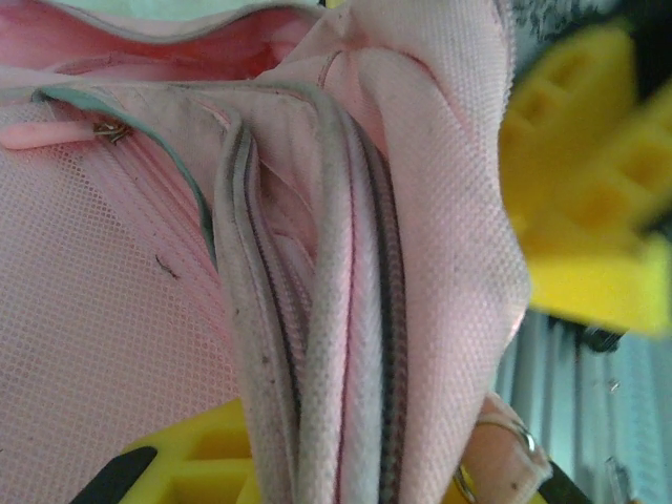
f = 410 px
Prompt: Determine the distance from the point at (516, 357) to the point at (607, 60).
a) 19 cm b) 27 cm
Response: b)

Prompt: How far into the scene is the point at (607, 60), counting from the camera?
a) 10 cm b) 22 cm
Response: a)

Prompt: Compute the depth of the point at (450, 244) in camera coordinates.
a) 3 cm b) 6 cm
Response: b)

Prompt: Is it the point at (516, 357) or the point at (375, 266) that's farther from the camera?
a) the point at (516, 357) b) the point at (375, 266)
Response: a)

